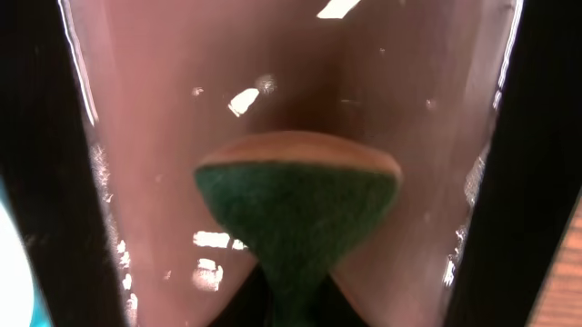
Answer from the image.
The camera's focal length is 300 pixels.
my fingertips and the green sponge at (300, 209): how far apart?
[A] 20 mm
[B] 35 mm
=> [B] 35 mm
